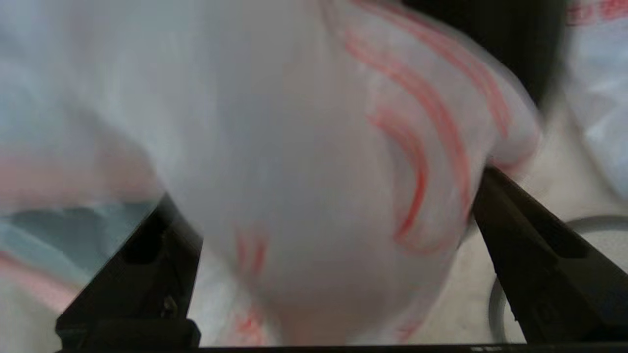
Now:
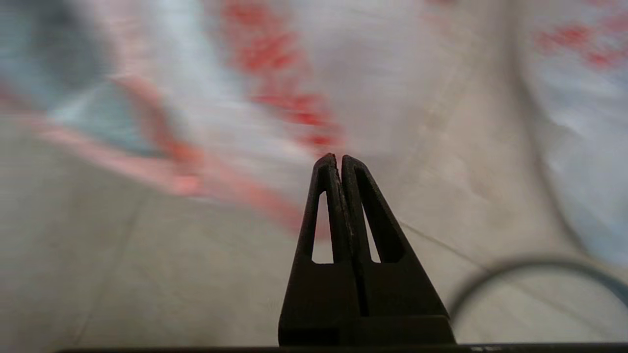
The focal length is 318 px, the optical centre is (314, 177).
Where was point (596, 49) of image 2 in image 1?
out of view
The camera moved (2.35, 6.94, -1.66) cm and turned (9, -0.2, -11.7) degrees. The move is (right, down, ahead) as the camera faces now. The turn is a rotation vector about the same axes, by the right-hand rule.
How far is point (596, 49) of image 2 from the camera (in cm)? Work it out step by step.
In image 1: out of view, so can't triangulate
Depth by eye: about 25.8 cm
